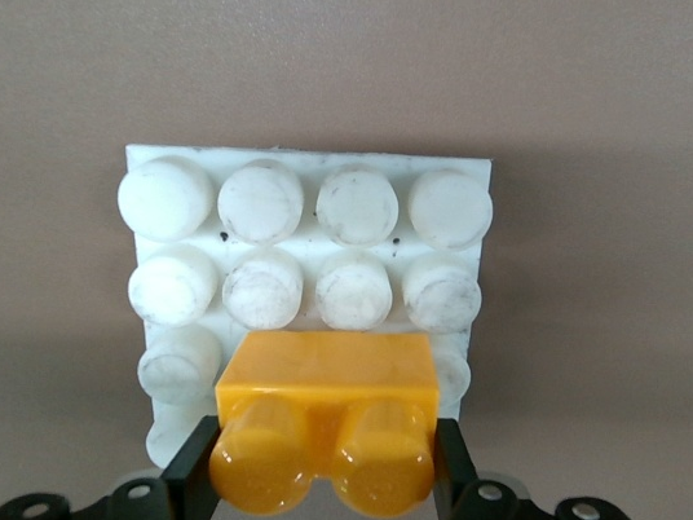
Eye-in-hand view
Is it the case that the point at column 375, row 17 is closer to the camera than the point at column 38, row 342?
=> Yes.
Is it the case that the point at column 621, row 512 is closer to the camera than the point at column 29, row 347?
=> Yes.
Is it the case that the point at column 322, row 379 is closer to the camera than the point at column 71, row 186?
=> Yes.
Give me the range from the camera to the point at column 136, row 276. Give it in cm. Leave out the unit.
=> 17
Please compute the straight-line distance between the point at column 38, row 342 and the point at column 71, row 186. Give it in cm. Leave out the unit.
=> 7
